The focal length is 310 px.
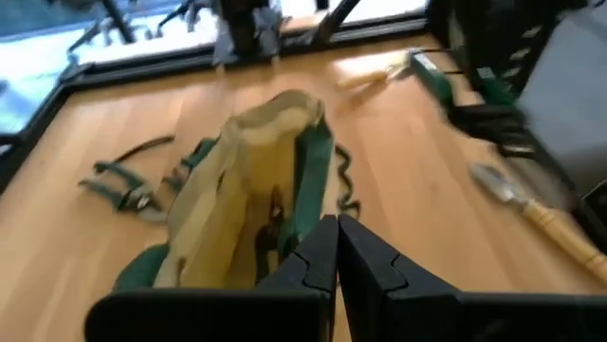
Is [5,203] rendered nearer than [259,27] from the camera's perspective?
Yes

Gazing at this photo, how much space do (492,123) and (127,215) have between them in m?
0.413

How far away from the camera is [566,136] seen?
0.449 m

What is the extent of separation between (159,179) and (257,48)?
1.006 feet

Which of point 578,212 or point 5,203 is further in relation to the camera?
point 5,203

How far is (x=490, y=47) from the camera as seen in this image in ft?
0.662

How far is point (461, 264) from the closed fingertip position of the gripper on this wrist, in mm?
258

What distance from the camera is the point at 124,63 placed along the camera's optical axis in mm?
629

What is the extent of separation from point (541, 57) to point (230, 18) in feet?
2.112

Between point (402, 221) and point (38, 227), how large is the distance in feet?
1.518

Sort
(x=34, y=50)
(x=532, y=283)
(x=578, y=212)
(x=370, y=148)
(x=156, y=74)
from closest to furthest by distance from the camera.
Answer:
1. (x=532, y=283)
2. (x=578, y=212)
3. (x=370, y=148)
4. (x=156, y=74)
5. (x=34, y=50)

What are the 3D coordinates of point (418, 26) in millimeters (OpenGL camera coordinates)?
(214, 282, -581)

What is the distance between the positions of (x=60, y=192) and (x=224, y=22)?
14.56 inches

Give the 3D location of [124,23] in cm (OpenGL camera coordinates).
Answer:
(-119.8, 99.4, -200.4)

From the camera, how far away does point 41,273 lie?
0.354m

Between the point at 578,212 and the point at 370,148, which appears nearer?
the point at 578,212

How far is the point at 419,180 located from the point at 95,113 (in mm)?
565

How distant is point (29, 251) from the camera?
1.230ft

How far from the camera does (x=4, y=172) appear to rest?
0.457 meters

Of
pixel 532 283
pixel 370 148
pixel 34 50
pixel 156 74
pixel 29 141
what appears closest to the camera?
pixel 532 283

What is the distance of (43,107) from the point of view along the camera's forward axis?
0.552 meters

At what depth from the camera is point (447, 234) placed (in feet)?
1.090

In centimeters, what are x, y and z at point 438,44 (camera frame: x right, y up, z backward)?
(24.6, 24.2, -56.8)

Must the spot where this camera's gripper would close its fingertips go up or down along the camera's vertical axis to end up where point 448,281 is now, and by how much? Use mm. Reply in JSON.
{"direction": "down", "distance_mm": 86}

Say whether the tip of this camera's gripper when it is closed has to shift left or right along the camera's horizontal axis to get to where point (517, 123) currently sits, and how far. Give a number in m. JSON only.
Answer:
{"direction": "right", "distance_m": 0.116}

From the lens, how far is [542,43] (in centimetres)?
61.2

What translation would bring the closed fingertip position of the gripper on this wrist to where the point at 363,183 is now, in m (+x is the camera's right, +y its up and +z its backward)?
(0.062, 0.007, -0.278)
